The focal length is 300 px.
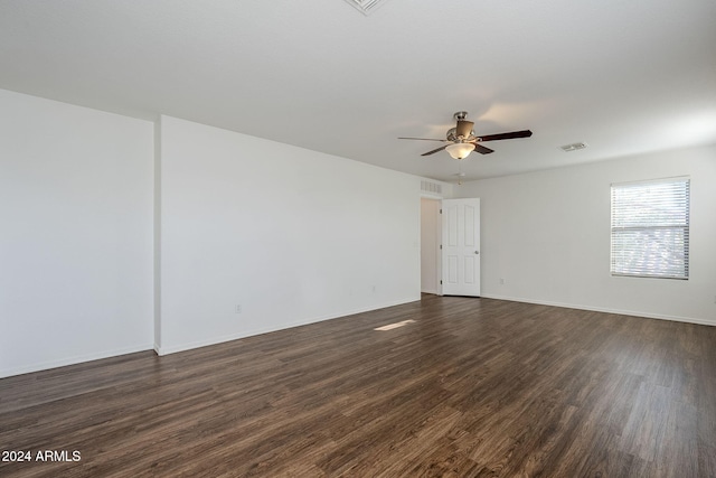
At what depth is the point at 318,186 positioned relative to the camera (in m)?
4.95

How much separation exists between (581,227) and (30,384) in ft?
26.0

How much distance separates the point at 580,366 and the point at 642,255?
134 inches

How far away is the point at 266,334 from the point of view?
168 inches

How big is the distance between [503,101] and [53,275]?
4.90 m

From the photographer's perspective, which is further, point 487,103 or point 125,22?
point 487,103

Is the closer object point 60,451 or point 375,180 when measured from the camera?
point 60,451

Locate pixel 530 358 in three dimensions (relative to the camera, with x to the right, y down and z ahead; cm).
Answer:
(190, 132, 335)

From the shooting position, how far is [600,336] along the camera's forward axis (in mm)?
4137

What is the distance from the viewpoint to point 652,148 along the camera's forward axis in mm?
4703

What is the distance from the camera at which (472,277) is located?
23.0 ft

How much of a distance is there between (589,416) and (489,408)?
70cm

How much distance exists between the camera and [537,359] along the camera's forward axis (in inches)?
131

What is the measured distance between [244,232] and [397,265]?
3.22 m

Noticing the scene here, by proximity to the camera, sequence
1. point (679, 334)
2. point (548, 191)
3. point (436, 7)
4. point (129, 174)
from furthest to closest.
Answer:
point (548, 191) → point (679, 334) → point (129, 174) → point (436, 7)

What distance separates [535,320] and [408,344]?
250 cm

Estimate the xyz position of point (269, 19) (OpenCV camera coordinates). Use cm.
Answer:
(-57, -141, 196)

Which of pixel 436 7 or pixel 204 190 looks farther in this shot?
pixel 204 190

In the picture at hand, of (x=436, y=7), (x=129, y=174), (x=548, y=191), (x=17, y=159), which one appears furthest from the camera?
(x=548, y=191)

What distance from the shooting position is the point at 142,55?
2.32 meters

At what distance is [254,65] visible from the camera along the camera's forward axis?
96.8 inches

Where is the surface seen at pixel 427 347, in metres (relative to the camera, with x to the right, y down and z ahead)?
(0.85, 1.32, 3.70)

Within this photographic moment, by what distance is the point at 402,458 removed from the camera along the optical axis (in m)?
1.83
